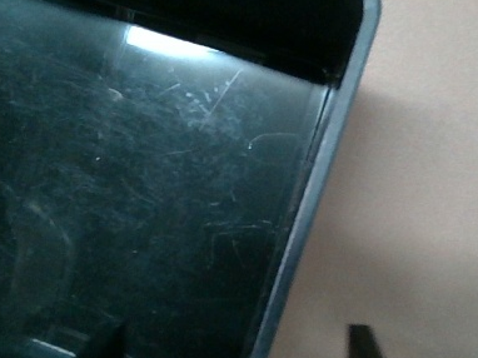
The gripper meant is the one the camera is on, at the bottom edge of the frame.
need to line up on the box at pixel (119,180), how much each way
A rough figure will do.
To center the box at pixel (119,180) on the tool axis, the gripper moves 6cm to the left and 4cm up.
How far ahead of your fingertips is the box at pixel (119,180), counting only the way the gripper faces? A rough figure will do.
Along where the gripper points, the separation between its tips and the box at pixel (119,180) is 8cm.
